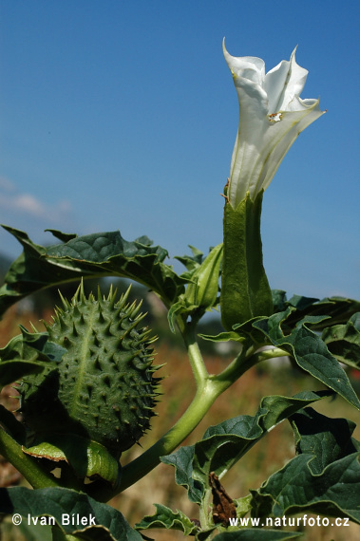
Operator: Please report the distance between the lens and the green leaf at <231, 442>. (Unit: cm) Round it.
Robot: 25 cm.
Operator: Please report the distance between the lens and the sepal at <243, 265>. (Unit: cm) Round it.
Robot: 27 cm.
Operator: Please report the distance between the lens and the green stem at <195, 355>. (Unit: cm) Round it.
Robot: 29 cm.
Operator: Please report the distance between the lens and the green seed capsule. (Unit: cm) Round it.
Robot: 25 cm.
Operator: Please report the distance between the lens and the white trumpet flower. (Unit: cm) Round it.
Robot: 26 cm.
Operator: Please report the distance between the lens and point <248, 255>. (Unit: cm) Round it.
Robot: 27 cm.
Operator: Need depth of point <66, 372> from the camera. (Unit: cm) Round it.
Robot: 25 cm.
